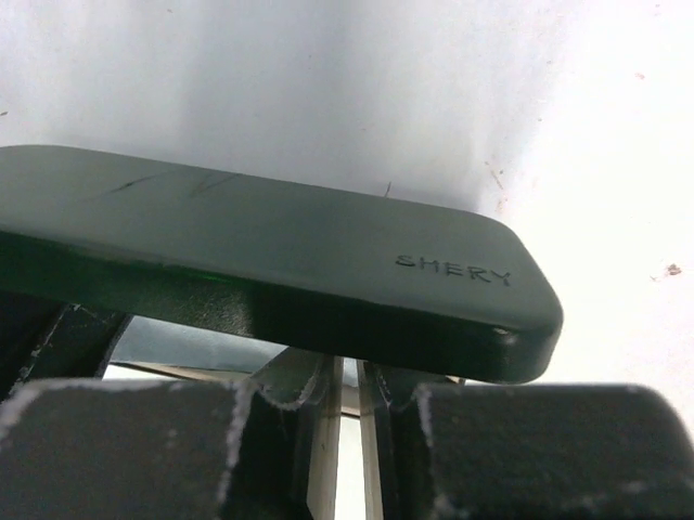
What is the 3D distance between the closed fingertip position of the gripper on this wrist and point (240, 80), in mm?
90

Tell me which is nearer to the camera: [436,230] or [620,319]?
[436,230]

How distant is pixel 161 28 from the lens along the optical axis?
14.9cm

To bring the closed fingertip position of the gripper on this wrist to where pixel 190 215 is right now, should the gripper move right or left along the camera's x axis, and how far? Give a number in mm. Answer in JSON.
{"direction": "left", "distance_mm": 38}

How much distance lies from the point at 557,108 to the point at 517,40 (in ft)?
0.085

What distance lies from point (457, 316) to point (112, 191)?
0.313ft

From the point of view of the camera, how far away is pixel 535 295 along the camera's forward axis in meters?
0.088

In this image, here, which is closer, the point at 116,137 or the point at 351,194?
the point at 351,194

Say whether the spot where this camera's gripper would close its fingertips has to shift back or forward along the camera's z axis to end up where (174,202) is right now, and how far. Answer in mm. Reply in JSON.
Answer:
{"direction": "back", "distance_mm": 38}

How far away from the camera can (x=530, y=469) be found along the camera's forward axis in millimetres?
31

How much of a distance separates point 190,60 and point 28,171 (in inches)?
2.59

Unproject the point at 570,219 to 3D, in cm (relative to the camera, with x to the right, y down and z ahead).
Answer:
(7.7, -1.5, 14.8)

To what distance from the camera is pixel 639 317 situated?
15.3cm

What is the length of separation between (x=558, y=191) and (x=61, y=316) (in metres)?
0.166

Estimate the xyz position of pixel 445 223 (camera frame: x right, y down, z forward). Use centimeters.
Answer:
(2.7, -1.1, 12.3)

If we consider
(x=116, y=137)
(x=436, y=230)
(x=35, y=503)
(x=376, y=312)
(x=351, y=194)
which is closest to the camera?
(x=35, y=503)

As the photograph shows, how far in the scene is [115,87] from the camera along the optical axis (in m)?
0.155

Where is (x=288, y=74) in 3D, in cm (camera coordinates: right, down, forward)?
(-2.2, -6.6, 14.7)

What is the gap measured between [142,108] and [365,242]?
0.362 ft

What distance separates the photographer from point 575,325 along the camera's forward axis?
15.6 centimetres

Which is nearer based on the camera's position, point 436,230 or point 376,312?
point 376,312

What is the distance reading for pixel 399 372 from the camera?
86 millimetres

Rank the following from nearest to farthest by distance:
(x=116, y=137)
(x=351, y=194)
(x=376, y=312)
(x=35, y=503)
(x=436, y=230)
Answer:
(x=35, y=503) → (x=376, y=312) → (x=436, y=230) → (x=351, y=194) → (x=116, y=137)

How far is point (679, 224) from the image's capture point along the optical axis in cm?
14.4

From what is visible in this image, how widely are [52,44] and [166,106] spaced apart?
0.048 meters

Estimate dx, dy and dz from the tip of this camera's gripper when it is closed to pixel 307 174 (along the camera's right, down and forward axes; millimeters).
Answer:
(-15, -49, 5)

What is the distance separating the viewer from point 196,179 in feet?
0.437
